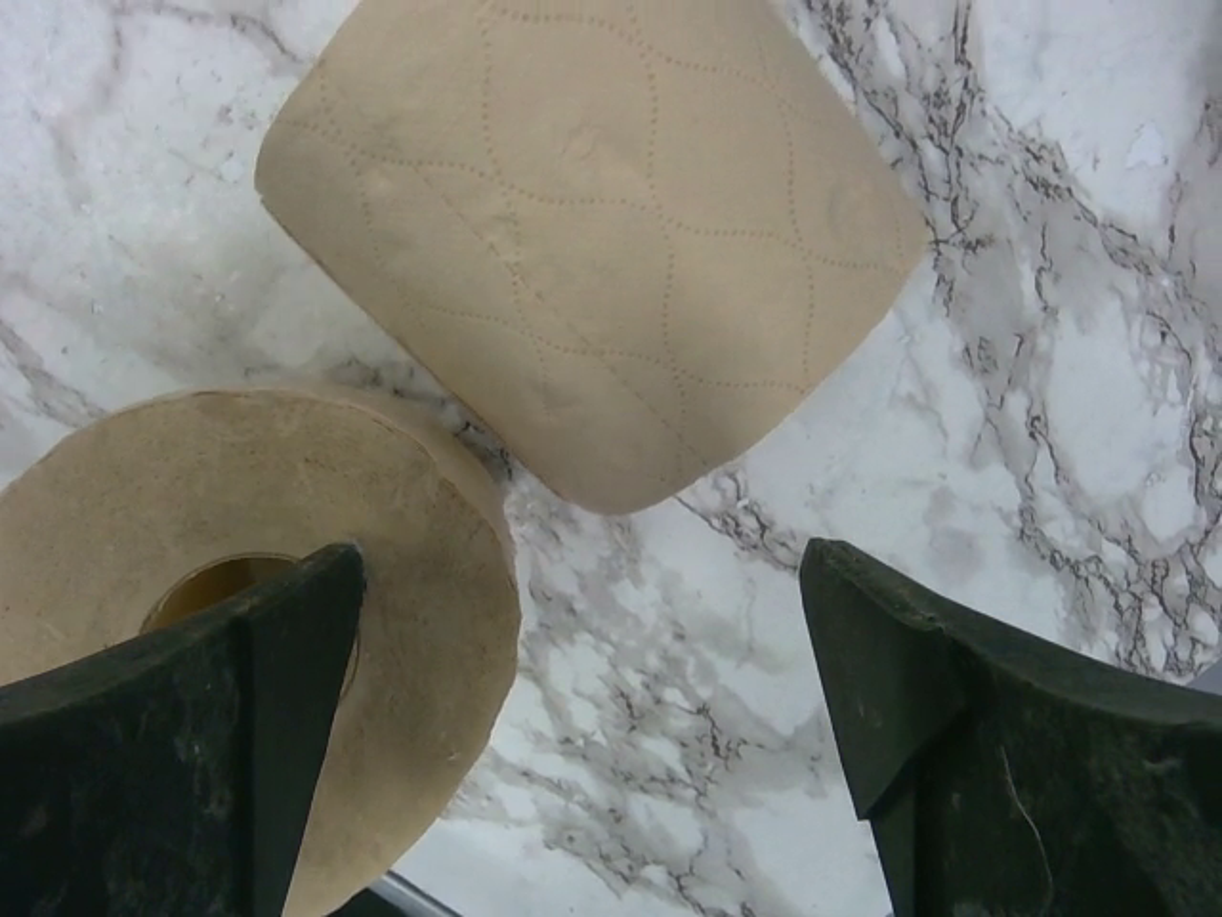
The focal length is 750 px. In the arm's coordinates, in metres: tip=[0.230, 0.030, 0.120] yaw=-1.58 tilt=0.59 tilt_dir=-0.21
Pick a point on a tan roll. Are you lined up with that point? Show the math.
Tan roll: pixel (617, 214)
Going straight down, the gripper lands at: (565, 498)
Offset right in the picture ≈ 0.008 m
Offset up in the picture ≈ 0.064 m
Picture right, in the arm's axes = (cos(yaw), sin(yaw)) = (cos(-1.58), sin(-1.58)) = (-0.009, -1.000)
Picture up, in the arm's axes = (-sin(yaw), cos(yaw)) = (1.000, -0.009)
Move = offset right × picture right + offset up × picture up = 0.008 × (-0.009, -1.000) + 0.064 × (1.000, -0.009) = (0.064, -0.009) m
New position = tip + move = (0.230, 0.030) + (0.064, -0.009) = (0.294, 0.021) m
Length of the move = √(0.064² + (-0.009)²) = 0.065 m
Lined up (within 0.02 m)? 0.065 ≥ 0.02, so no
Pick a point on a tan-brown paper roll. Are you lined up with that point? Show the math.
Tan-brown paper roll: pixel (184, 482)
Going straight down, the gripper lands at: (565, 498)
Offset right in the picture ≈ -0.072 m
Offset up in the picture ≈ 0.017 m
Picture right, in the arm's axes = (cos(yaw), sin(yaw)) = (cos(-1.58), sin(-1.58)) = (-0.009, -1.000)
Picture up, in the arm's axes = (-sin(yaw), cos(yaw)) = (1.000, -0.009)
Move = offset right × picture right + offset up × picture up = -0.072 × (-0.009, -1.000) + 0.017 × (1.000, -0.009) = (0.018, 0.072) m
New position = tip + move = (0.230, 0.030) + (0.018, 0.072) = (0.248, 0.102) m
Length of the move = √(0.018² + 0.072²) = 0.074 m
Lined up (within 0.02 m)? 0.074 ≥ 0.02, so no
